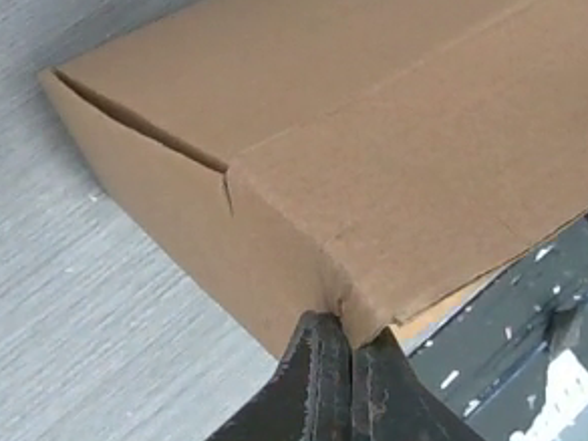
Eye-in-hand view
1. Give me the range from the camera to the spot at pixel [311, 210].
About 14.3 cm
2. Give a pixel on the box, and its distance along the optical axis in cm.
[486, 85], 16.7 cm
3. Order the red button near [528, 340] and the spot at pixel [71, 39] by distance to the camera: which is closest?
I can't find the red button in this picture.
